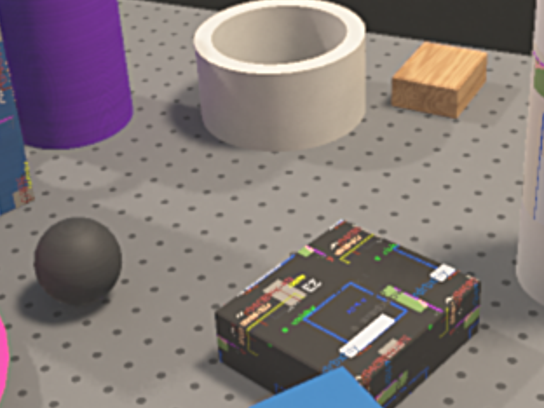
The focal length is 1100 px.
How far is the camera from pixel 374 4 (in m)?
1.02

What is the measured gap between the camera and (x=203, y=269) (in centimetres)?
51.6

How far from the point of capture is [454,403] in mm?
437

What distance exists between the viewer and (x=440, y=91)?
24.05 inches

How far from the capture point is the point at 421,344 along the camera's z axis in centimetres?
43.3

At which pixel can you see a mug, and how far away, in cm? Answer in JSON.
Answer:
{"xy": [61, 35], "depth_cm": 57.6}
